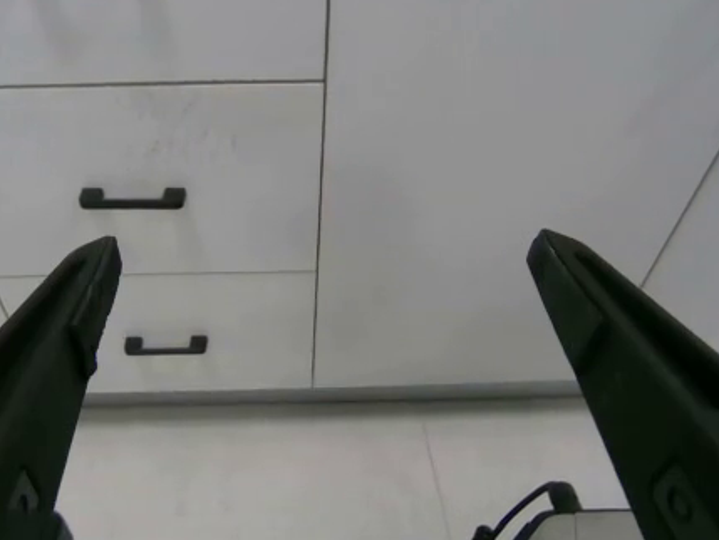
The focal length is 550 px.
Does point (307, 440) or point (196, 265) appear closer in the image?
point (196, 265)

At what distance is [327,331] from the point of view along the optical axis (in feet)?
2.252

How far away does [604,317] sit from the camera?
11.0 cm

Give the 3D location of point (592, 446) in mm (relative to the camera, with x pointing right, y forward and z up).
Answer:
(344, 862, -266)

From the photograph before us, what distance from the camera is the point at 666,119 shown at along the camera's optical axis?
564 millimetres

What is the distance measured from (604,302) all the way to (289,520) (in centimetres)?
71.2

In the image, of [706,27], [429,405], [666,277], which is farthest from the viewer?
[429,405]

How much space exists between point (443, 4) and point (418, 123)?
0.336 ft

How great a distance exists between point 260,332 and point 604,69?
0.451 meters

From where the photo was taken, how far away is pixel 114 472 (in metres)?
0.737

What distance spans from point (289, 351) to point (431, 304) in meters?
0.189

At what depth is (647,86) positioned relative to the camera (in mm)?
538

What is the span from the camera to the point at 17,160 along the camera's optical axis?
0.497m

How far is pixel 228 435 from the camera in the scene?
2.623 ft

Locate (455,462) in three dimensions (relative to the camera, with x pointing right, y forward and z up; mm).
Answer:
(136, 817, -281)

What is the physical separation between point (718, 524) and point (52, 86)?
1.750 feet

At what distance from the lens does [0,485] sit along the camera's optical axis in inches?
2.69

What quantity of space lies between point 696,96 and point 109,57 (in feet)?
1.741

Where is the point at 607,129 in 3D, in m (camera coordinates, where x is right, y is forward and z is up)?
(0.233, 0.560, 0.133)

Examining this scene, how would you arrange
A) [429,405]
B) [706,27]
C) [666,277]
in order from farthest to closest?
[429,405] > [666,277] > [706,27]

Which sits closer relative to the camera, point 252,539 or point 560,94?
point 560,94

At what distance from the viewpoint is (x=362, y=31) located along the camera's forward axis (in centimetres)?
46.4
